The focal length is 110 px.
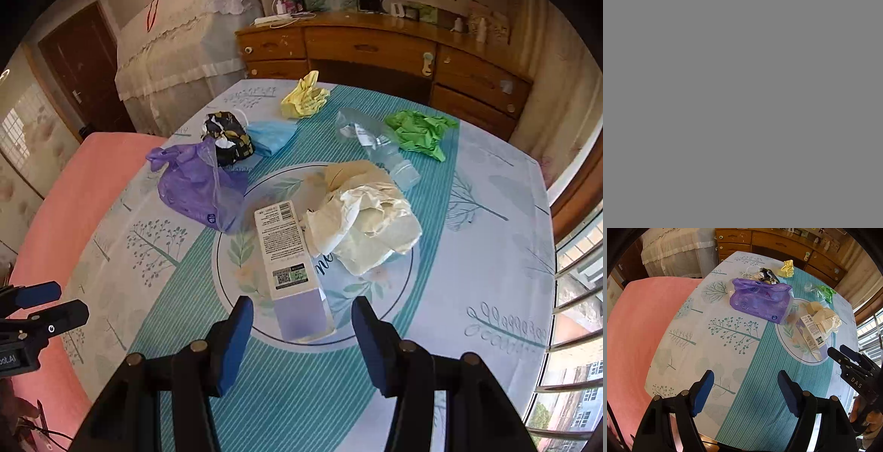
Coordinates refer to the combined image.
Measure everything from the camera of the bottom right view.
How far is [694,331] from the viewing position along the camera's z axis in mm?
234

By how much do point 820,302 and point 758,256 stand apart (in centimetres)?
32.9

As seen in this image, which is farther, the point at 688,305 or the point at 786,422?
the point at 688,305

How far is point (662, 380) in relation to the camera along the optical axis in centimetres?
19.5

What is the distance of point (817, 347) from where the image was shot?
0.197m

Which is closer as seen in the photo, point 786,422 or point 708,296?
point 786,422

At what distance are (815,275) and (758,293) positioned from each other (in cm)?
85.4

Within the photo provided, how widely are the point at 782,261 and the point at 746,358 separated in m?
0.904

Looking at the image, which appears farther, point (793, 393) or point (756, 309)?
point (756, 309)

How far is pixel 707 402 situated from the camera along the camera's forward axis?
0.624ft

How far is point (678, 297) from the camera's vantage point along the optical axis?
16.56 inches

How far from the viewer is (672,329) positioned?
0.235 metres

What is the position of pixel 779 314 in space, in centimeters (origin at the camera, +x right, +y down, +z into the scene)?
(8.0, -6.7, 22.5)

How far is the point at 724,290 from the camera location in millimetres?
273

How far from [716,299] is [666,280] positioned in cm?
58.9

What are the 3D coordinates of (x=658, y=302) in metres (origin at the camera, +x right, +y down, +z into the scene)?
(-0.478, -0.231, 0.414)

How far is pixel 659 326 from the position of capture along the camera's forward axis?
373 millimetres

